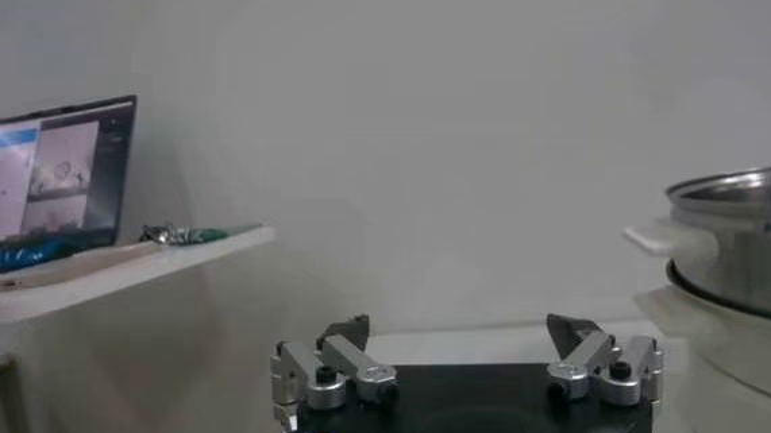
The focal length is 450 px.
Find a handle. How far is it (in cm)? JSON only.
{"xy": [667, 239], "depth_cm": 32.4}
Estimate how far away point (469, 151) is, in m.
0.698
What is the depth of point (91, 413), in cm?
97.7
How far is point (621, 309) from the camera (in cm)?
67.9
